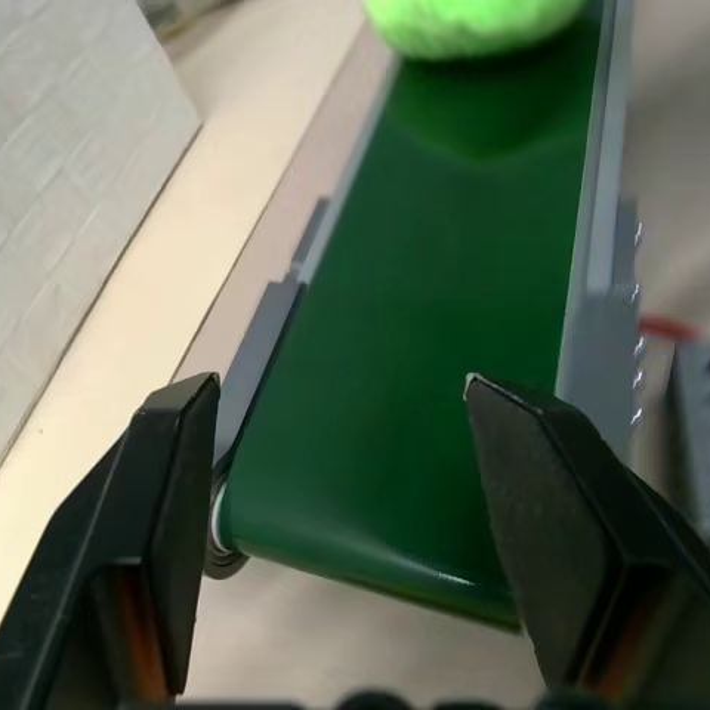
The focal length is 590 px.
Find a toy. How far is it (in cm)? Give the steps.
Pixel: (469, 22)
Endpoints: (377, 30), (561, 30)
Apparent size = 561 - 377 = 184 px
Actual size: about 6.9 cm
Depth = focal length * actual size / apparent size = 590 * 6.9 / 184 = 22.1 cm
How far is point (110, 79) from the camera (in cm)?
34.0
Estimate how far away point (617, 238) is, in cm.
16.0
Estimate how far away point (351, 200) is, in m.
0.210
